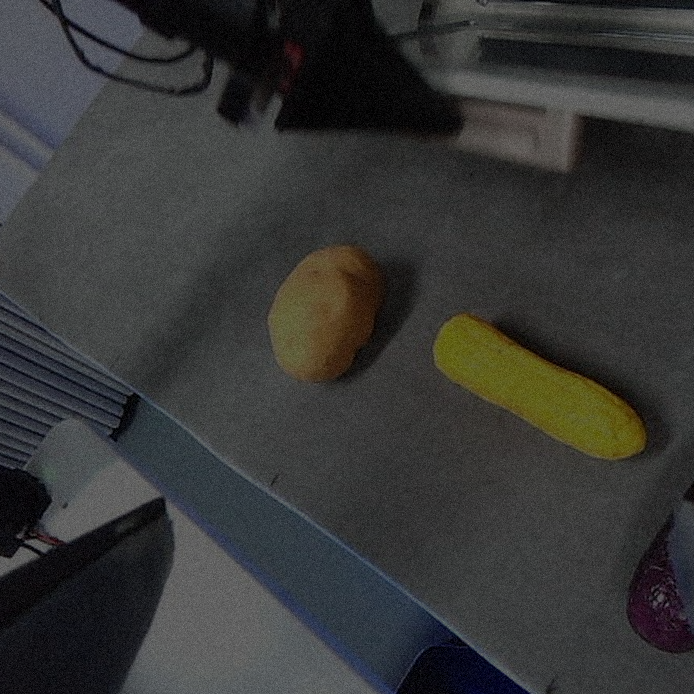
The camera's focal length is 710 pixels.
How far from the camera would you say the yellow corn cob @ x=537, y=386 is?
about 0.361 metres
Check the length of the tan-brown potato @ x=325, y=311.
about 0.092 metres
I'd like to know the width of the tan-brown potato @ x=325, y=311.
about 0.065 metres
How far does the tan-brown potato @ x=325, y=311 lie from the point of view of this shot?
about 0.432 metres
